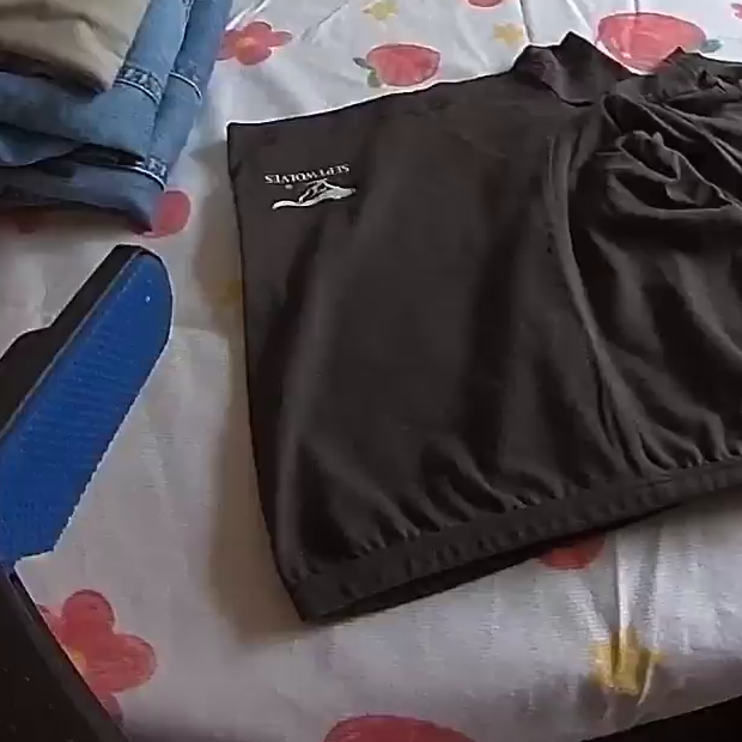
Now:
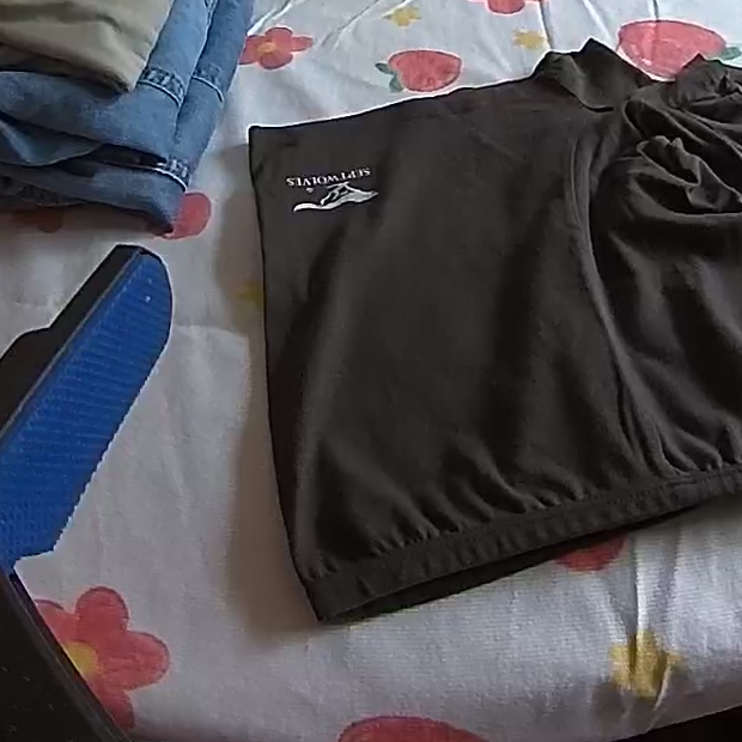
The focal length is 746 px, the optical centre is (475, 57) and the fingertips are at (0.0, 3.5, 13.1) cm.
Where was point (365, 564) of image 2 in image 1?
[347, 566]
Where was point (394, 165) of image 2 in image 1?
[373, 162]
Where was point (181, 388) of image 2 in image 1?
[163, 390]
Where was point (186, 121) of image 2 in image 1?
[164, 119]
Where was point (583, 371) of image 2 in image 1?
[563, 370]
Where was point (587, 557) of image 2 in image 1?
[567, 555]
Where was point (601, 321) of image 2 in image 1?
[580, 319]
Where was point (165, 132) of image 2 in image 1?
[143, 131]
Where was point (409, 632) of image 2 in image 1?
[392, 632]
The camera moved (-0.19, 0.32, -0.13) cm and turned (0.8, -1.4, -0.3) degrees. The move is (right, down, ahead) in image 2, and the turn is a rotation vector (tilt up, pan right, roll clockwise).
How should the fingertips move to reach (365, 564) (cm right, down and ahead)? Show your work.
Same point in image 1: (347, 566)
Lens distortion: too large to triangulate
Estimated depth ~ 17.7 cm
Right of the camera ~ -3.2 cm
Down from the camera ~ 14.7 cm
Offset = (right, down, depth) - fingertips = (-3.2, 14.7, 17.7) - (0.0, 3.5, 13.1) = (-3.2, 11.2, 4.6) cm
Would the fingertips close on that exact spot? no
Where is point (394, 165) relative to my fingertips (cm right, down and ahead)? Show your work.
Same point in image 1: (373, 162)
Lens distortion: small
Corrected for the turn = (373, 162) rotated by (-0.8, 1.4, 0.3) degrees = (391, 172)
Shift in y = 172 - 165 = 7 px, too small to triangulate
Estimated depth ~ 34.5 cm
Right of the camera = (x - centre x) * depth / focal length = (394 - 475) * 34.5 / 746 = -3.7 cm
Down from the camera = (y - centre y) * depth / focal length = (165 - 57) * 34.5 / 746 = 5.0 cm
Offset = (right, down, depth) - fingertips = (-3.7, 5.0, 34.5) - (0.0, 3.5, 13.1) = (-3.7, 1.5, 21.4) cm
Would the fingertips close on that exact spot? no
